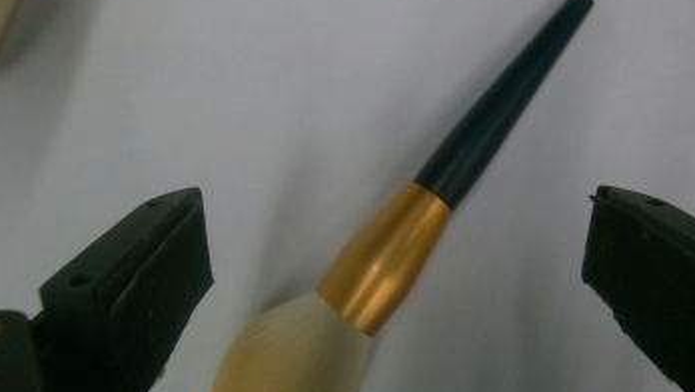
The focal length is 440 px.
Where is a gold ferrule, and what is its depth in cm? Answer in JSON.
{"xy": [368, 283], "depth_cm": 12.9}
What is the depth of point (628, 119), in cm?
16.1
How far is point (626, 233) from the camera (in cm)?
8.2
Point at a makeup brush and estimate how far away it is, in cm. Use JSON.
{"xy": [290, 373], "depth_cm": 11.7}
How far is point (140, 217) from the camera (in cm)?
7.7
